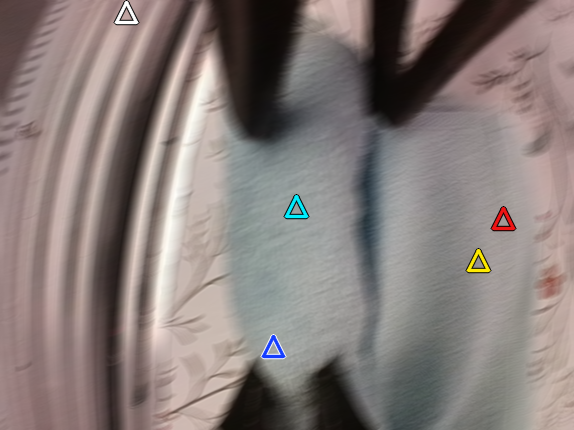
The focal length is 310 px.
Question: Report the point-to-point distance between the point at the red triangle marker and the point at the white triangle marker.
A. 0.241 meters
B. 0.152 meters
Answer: A

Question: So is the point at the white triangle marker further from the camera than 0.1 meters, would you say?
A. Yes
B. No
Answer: A

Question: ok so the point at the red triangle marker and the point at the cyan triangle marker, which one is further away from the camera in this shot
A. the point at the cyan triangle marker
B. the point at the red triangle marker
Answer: B

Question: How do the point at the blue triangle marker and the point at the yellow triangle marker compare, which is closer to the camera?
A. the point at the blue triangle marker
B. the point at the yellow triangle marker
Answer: A

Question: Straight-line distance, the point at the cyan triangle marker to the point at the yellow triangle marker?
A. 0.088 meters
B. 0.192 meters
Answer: A

